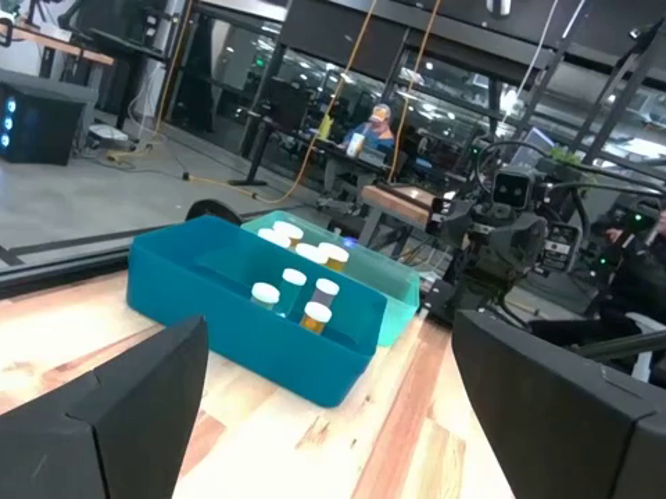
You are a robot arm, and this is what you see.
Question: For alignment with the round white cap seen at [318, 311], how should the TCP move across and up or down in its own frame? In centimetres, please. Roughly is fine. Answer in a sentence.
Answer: In the end effector's frame, pointing the fingers straight at the round white cap seen at [318, 311] calls for a shift of 2cm right and 16cm down.

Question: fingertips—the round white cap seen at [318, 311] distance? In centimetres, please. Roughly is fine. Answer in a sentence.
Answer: The round white cap seen at [318, 311] lies roughly 36cm from the fingertips.

